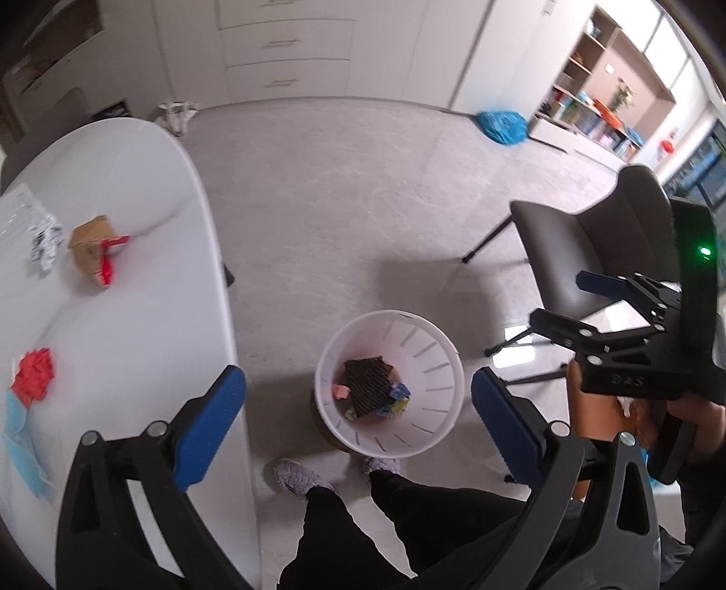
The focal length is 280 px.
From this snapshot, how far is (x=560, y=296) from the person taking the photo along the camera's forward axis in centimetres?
65.6

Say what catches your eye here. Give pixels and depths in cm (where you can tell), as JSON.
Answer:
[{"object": "red crumpled scrap", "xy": [34, 375]}, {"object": "white slotted waste bin", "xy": [447, 363], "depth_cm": 48.5}, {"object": "white table", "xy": [136, 318], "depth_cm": 20.6}, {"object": "crumpled white paper", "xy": [46, 243]}, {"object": "blue bag", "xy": [502, 126], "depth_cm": 159.5}, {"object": "blue mask", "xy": [23, 445]}]

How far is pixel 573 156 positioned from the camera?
76.56 inches

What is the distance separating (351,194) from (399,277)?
1.519ft

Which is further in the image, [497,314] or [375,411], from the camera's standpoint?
[497,314]

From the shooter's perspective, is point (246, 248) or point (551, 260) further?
point (246, 248)

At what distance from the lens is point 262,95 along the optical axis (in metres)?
1.42

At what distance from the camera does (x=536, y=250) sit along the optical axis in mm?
717

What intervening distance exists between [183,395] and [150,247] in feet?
0.53

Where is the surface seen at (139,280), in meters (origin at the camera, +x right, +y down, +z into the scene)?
(-0.222, -0.017, 0.220)

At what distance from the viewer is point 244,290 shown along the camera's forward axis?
1006 millimetres

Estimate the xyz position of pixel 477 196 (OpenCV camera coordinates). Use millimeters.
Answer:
(658, -556, 1377)

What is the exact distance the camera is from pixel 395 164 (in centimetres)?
137.3

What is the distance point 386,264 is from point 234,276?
61.1 cm

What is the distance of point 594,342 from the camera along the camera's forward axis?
11.4 centimetres

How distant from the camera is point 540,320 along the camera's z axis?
0.516 feet

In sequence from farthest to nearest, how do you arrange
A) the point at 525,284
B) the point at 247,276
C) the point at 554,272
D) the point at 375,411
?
the point at 525,284, the point at 247,276, the point at 554,272, the point at 375,411

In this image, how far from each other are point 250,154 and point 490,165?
4.785ft
